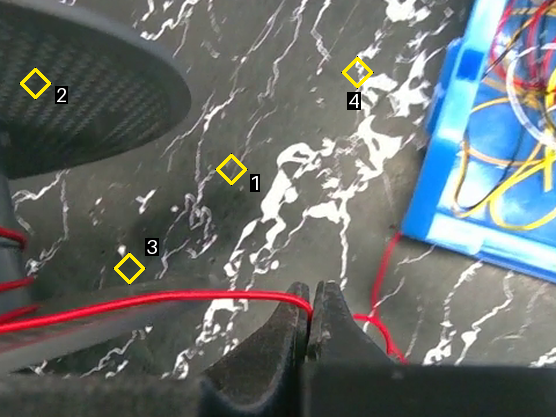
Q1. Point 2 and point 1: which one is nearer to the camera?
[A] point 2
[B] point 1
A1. [A] point 2

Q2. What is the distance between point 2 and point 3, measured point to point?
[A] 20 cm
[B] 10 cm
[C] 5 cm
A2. [A] 20 cm

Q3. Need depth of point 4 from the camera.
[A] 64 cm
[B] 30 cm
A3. [B] 30 cm

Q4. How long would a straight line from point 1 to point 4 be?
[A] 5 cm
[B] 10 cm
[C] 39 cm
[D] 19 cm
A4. [B] 10 cm

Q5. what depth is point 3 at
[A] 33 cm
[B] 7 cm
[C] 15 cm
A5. [A] 33 cm

